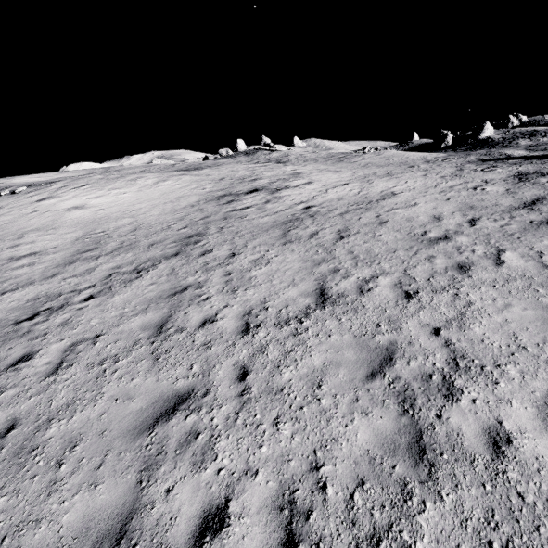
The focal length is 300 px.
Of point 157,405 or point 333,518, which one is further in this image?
point 157,405

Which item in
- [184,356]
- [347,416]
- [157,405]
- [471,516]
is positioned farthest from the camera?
[184,356]

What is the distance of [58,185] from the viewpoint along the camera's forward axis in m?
19.0

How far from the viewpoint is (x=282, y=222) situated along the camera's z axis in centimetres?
1316

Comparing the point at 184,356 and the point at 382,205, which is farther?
the point at 382,205

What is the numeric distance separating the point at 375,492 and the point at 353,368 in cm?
206

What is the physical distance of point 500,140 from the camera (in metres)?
50.5

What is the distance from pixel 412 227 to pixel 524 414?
788 centimetres

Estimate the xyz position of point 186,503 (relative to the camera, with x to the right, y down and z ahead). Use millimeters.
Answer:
(-1152, 3020, 3981)

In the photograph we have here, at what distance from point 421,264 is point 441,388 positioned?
14.8 feet

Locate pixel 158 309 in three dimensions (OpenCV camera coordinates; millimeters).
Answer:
(-3113, 938, 7981)

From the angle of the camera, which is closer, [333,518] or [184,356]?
[333,518]

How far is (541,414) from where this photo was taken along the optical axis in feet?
15.0

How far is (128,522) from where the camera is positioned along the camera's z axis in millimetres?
3850

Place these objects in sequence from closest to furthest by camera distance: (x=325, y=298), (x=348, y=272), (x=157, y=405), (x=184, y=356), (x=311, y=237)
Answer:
(x=157, y=405) < (x=184, y=356) < (x=325, y=298) < (x=348, y=272) < (x=311, y=237)

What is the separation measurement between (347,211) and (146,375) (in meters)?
10.8

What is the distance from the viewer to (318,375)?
5605mm

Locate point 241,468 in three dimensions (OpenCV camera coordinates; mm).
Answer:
(-464, 2771, 4290)

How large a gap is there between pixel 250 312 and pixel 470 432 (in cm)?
485

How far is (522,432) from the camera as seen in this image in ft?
14.3

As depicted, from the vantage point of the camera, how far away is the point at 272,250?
10.6 metres

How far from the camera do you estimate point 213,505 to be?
3.93 metres

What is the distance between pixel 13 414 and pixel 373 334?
708 cm
